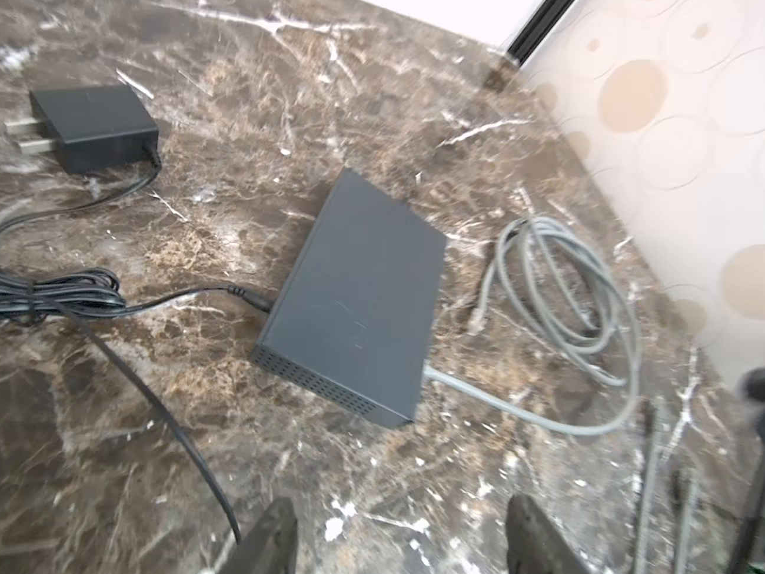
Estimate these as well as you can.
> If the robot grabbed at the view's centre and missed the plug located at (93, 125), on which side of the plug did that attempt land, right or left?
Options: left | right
right
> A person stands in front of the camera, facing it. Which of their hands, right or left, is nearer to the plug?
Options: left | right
right
